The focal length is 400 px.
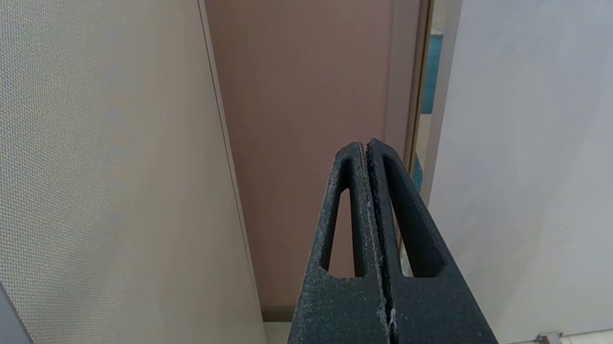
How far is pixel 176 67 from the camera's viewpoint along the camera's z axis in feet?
1.342

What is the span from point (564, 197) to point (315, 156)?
1.257 ft

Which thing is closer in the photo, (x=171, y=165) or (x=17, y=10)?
(x=17, y=10)

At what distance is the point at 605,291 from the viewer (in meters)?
0.686

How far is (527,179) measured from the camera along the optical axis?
546 millimetres

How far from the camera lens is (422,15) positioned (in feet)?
1.733

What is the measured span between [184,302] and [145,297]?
0.082 m

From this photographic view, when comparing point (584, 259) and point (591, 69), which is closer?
point (591, 69)

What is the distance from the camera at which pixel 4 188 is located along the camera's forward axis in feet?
0.682

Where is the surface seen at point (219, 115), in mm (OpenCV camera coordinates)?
(-118, -77, 558)

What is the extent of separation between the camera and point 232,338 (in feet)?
1.917

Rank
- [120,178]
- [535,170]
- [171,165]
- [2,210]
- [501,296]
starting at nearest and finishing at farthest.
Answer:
[2,210]
[120,178]
[171,165]
[535,170]
[501,296]

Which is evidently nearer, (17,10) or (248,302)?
(17,10)

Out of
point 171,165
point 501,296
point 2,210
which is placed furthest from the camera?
point 501,296

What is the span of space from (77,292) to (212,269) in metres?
0.254

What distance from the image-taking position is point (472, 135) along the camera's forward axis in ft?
1.669

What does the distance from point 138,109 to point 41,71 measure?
10.1 cm

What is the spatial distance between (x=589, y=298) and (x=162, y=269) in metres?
0.736

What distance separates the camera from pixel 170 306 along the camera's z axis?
0.386 meters

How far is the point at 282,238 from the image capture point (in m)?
0.779

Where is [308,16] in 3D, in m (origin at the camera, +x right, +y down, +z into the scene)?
(0.003, -0.211, 0.544)

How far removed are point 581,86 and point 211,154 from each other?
1.527ft

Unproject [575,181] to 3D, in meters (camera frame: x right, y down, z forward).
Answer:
(0.383, 0.013, 0.548)
